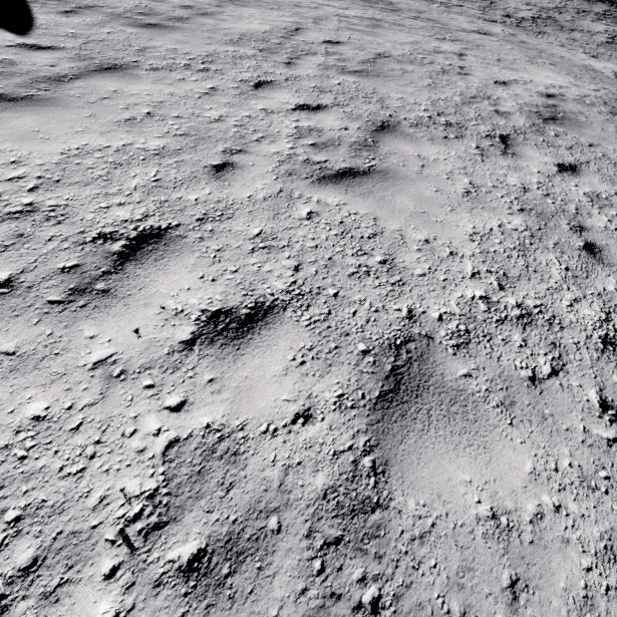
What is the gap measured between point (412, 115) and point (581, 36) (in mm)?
28779

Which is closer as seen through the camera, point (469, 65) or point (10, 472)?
point (10, 472)

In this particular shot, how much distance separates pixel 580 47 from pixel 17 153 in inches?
1189

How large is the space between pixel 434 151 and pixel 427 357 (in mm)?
3570

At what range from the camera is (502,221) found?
3616 millimetres

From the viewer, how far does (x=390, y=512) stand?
1.59 metres

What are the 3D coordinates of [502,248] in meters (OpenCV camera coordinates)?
(1.96, -0.61, 3.26)

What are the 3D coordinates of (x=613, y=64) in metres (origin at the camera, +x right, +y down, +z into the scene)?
(18.55, -14.84, 19.55)

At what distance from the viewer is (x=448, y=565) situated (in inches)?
59.0

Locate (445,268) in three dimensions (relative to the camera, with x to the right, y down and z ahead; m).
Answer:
(1.24, -0.36, 2.90)

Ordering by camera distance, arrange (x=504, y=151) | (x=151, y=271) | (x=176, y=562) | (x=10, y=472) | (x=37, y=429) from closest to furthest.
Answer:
(x=176, y=562)
(x=10, y=472)
(x=37, y=429)
(x=151, y=271)
(x=504, y=151)

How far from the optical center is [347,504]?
1580 millimetres

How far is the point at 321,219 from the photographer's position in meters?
3.06

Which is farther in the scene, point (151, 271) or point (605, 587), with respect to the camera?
point (151, 271)

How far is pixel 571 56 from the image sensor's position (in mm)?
16975

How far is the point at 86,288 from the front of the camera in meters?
2.14

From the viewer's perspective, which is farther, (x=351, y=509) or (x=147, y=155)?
(x=147, y=155)

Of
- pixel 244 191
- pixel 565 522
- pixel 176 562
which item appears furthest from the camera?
pixel 244 191

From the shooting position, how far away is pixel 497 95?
22.6ft

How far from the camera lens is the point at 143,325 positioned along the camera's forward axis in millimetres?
2030

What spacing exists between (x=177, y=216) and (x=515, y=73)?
1071cm

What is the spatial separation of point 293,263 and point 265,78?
449 centimetres

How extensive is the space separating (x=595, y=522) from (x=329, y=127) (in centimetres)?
473
